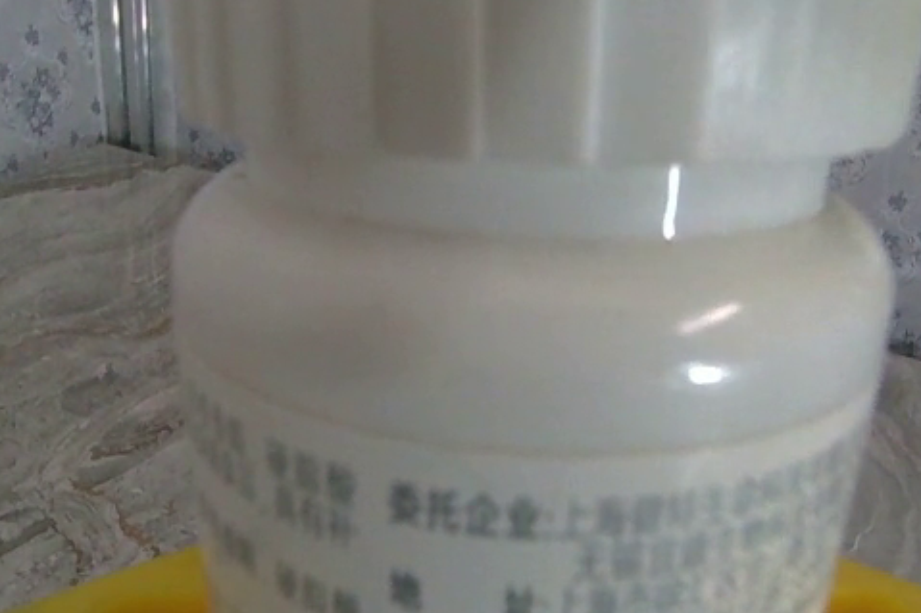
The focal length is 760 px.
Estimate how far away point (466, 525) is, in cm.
4.3
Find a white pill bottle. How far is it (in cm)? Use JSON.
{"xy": [525, 392], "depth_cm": 4.2}
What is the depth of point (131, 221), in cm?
48.4
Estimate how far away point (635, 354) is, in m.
0.042
